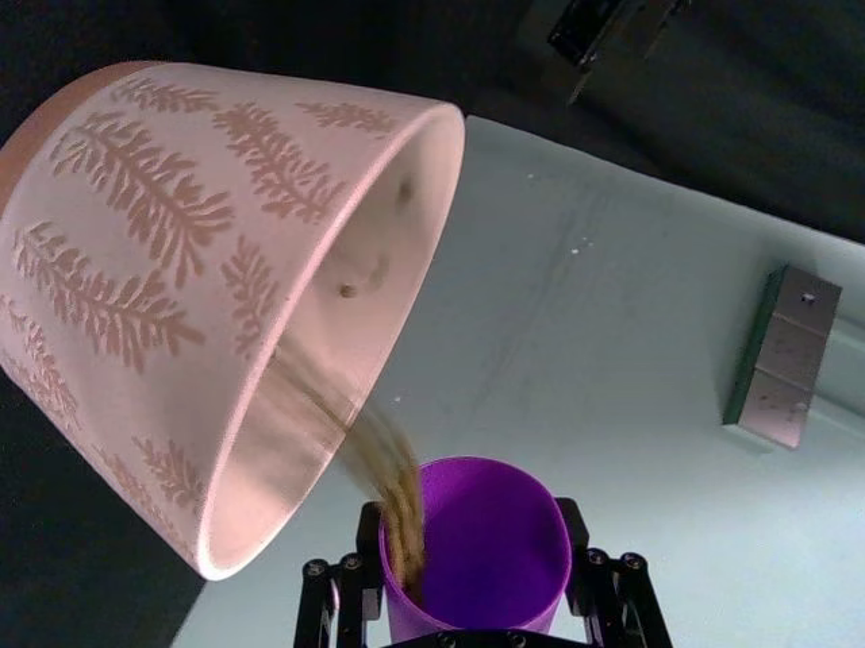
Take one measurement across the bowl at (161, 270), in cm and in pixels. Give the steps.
True span ≈ 10.3 cm
Edges: (172, 547), (244, 73)
Span in the image = √((244 - 172)² + (547 - 73)²) = 479 px
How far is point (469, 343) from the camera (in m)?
0.77
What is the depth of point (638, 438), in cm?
74.0
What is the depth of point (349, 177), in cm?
9.0
